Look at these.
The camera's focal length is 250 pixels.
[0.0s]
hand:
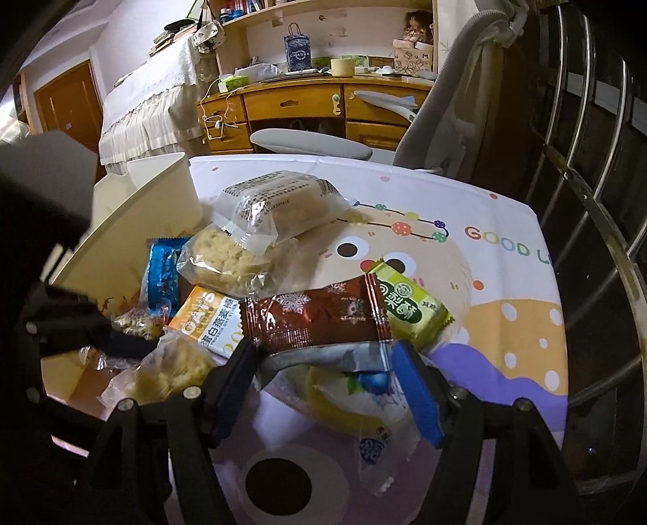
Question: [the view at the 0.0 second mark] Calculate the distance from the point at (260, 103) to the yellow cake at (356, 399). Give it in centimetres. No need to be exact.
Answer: 119

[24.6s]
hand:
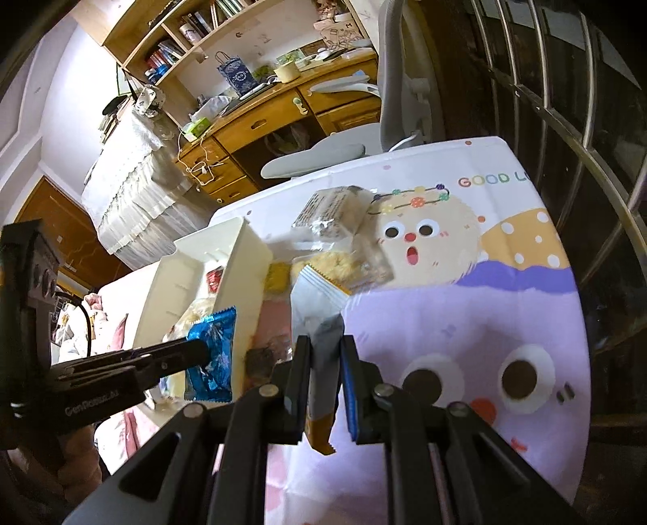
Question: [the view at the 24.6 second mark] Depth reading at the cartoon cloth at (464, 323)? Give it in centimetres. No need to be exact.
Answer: 22

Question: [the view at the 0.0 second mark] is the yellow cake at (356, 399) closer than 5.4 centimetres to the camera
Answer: Nope.

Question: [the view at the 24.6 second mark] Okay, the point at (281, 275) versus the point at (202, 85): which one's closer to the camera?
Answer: point at (281, 275)

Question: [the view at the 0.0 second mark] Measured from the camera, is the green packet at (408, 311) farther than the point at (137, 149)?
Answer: Nope.

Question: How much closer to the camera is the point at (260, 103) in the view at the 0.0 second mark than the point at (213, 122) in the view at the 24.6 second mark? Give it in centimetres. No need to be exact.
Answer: 15

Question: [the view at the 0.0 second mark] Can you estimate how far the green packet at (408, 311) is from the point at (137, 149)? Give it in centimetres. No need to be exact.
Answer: 194

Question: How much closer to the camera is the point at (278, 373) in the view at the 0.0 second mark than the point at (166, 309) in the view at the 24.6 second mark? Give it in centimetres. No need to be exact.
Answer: 30

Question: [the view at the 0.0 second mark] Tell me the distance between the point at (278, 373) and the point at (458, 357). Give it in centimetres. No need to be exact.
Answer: 12

